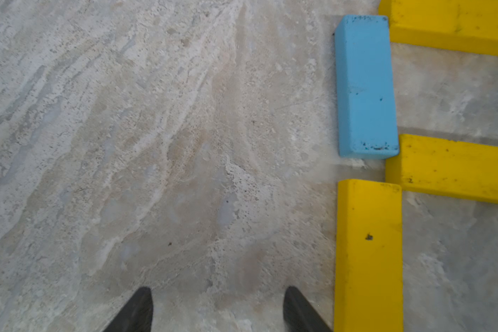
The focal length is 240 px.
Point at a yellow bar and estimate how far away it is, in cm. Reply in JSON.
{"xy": [463, 170], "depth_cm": 13.5}
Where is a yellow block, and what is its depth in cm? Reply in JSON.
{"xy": [438, 19], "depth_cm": 15.1}
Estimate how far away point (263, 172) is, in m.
0.153
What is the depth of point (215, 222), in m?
0.149
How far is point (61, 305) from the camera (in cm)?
14.3
